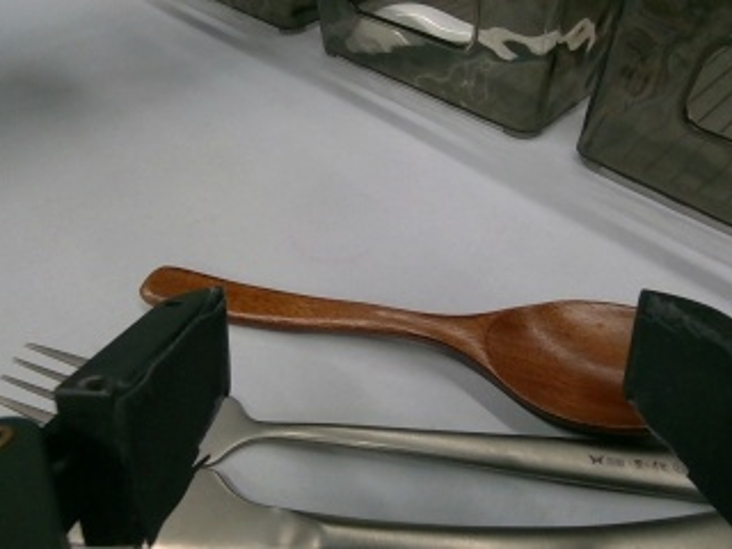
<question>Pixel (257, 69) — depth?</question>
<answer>approximately 29.0 cm</answer>
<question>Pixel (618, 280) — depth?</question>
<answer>approximately 16.5 cm</answer>
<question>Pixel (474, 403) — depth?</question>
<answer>approximately 14.0 cm</answer>
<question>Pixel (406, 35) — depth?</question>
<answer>approximately 23.9 cm</answer>
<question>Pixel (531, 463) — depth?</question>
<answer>approximately 12.5 cm</answer>
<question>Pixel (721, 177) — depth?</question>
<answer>approximately 16.7 cm</answer>
